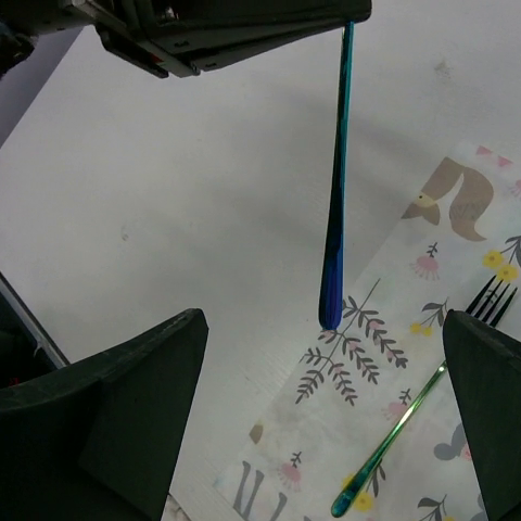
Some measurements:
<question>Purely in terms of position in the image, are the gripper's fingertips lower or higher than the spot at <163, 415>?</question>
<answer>In the image, the gripper's fingertips appear higher than the spot at <163, 415>.</answer>
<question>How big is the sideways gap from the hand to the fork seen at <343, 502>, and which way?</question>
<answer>For the fork seen at <343, 502>: 16 mm right.</answer>
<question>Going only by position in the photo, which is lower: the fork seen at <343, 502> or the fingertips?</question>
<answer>In the photo, the fork seen at <343, 502> appears lower than the fingertips.</answer>
